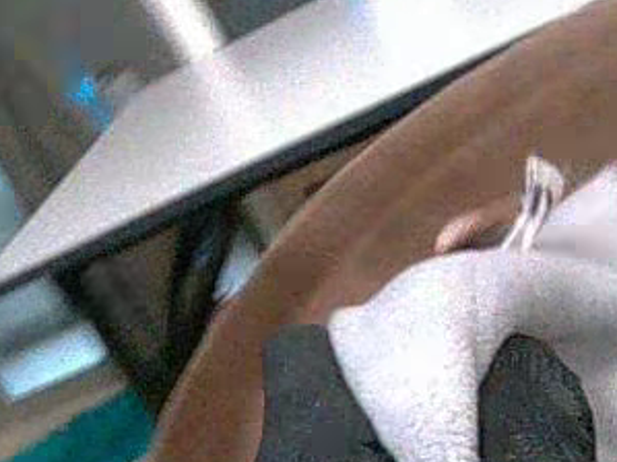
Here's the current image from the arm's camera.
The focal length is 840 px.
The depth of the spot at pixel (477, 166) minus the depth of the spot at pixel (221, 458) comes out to 3.3 in.
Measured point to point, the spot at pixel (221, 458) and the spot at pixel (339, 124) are 12.6 in apart.
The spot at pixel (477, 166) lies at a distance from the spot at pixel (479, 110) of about 1.8 in.
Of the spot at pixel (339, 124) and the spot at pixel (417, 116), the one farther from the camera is the spot at pixel (339, 124).
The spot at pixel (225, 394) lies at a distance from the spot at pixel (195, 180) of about 11.9 in.
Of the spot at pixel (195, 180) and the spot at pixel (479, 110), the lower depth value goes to the spot at pixel (479, 110).
